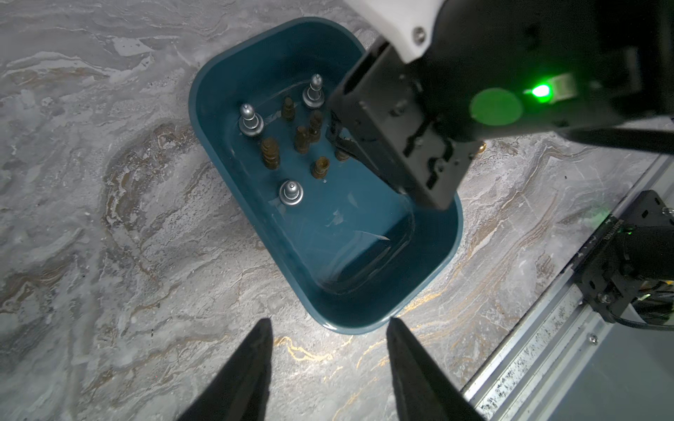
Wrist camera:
- Euclidean distance to the silver pawn seen at x=251, y=123 from fingertips (millimetres): 201
